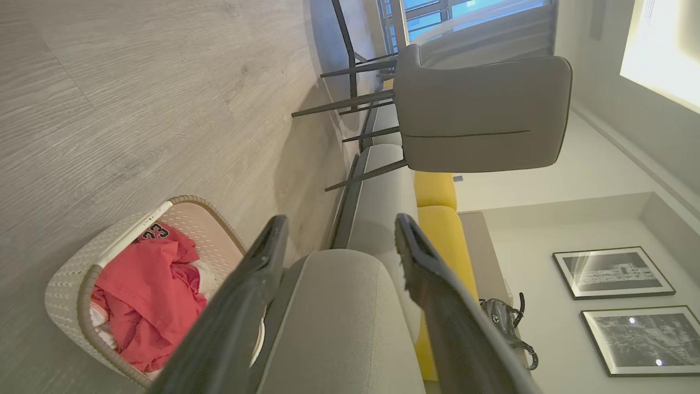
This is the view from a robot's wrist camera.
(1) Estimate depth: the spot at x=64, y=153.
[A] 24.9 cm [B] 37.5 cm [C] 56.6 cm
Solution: [B] 37.5 cm
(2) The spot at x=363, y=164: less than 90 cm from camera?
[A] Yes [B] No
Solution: [B] No
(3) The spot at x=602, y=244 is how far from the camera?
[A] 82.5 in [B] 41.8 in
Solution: [A] 82.5 in
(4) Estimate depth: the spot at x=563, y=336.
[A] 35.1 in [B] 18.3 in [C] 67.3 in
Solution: [C] 67.3 in
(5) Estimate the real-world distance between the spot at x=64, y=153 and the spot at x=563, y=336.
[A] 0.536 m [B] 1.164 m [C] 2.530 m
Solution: [C] 2.530 m
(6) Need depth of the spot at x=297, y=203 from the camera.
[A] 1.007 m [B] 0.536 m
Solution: [A] 1.007 m
